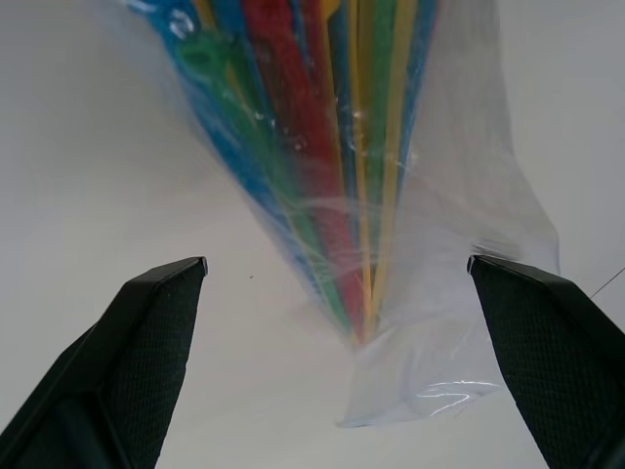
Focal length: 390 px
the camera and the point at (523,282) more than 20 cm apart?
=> No
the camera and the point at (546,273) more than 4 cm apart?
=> Yes
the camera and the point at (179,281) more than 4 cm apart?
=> Yes
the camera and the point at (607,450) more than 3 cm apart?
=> Yes
